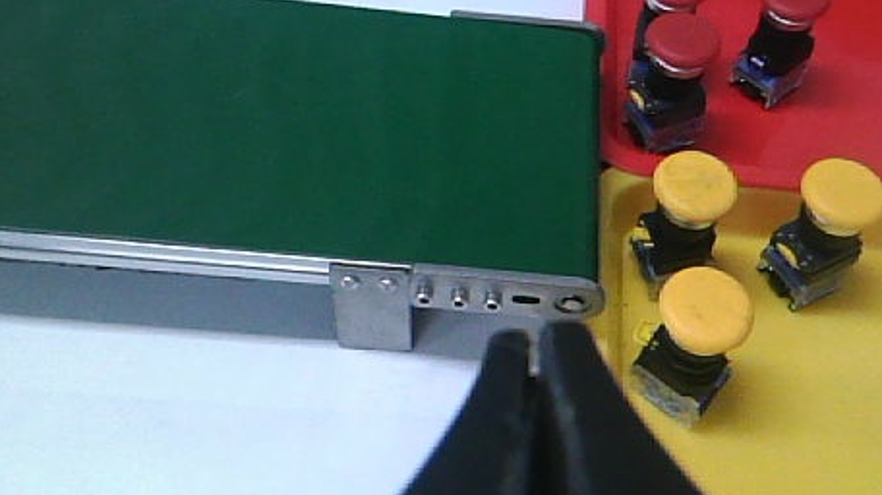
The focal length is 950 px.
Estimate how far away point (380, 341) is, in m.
0.434
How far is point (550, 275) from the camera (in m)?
0.392
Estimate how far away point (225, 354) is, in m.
0.432
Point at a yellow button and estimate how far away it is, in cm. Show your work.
Location: (705, 304)
Endpoints: (660, 311), (751, 311)
Size in the image = 751 - 660 = 91 px
Actual size ~ 3.6 cm
Distance = focal length * actual size / size in the image = 950 * 3.6 / 91 = 37.6 cm
